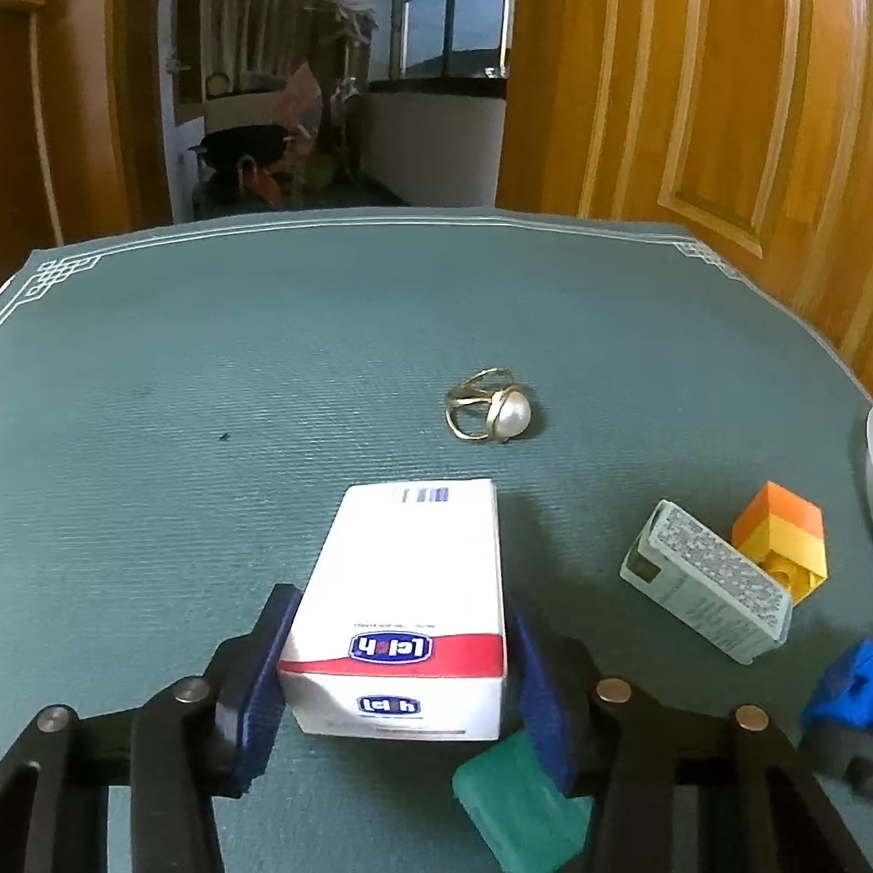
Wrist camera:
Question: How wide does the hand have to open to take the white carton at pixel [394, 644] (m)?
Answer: roughly 0.046 m

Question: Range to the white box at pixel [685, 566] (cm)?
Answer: roughly 13.8 cm

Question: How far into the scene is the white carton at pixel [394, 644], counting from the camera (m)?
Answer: roughly 0.095 m

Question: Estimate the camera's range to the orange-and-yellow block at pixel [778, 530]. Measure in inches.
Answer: roughly 5.5 in

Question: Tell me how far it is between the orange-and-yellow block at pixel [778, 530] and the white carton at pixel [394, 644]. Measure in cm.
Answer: roughly 15.0 cm

